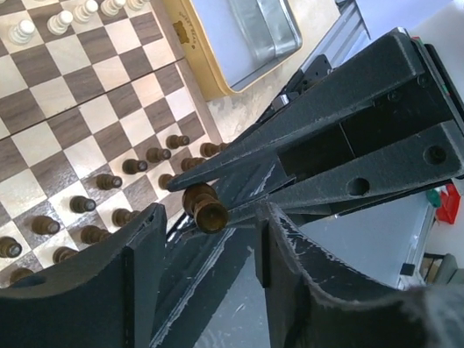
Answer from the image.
Counting only the direction the gripper points, the dark pawn seen at [81, 204] is ahead of the jaw tips by 97 millimeters.
To center on the chessboard seen at [1, 128], the arm must translate left.
To be in line with the dark pawn seen at [81, 204], the fingertips should slide 123 millimeters to the left.
The forward offset of the chessboard seen at [1, 128] from the gripper's fingertips along the tool axis is 127 millimeters.
